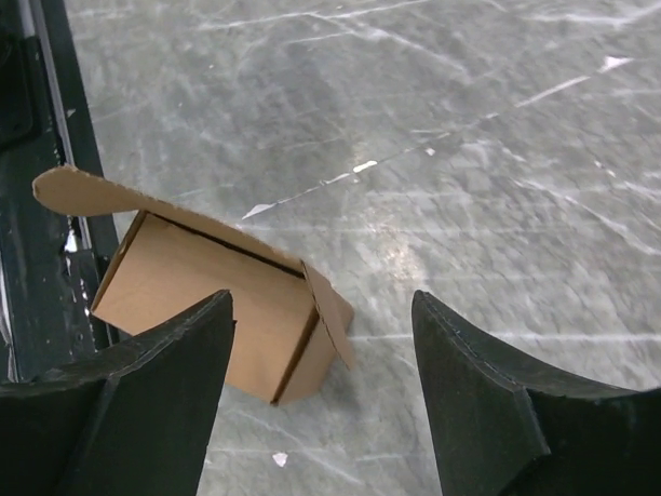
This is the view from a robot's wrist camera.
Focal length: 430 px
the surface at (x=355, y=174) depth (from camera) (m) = 0.329
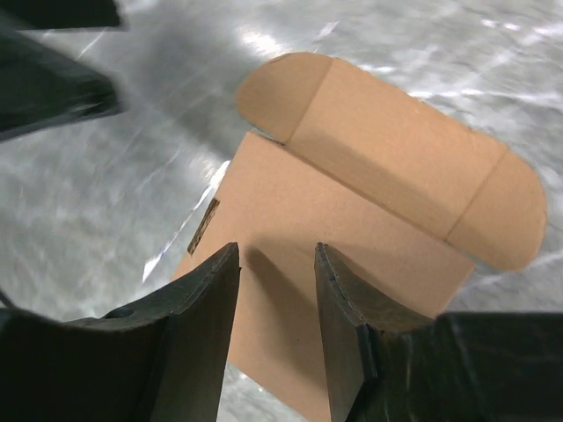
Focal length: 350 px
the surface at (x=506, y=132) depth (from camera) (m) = 0.181
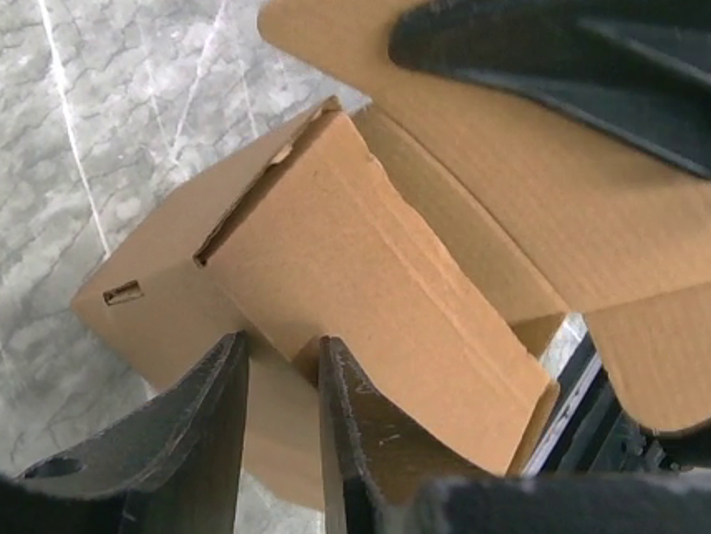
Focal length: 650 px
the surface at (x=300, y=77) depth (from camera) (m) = 0.286
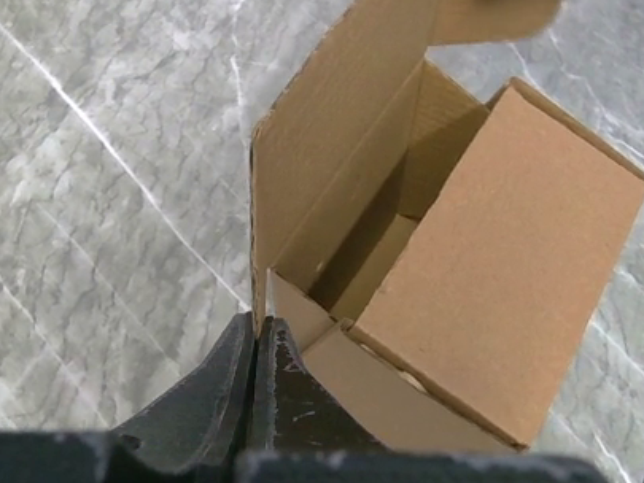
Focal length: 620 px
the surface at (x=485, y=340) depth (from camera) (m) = 0.179
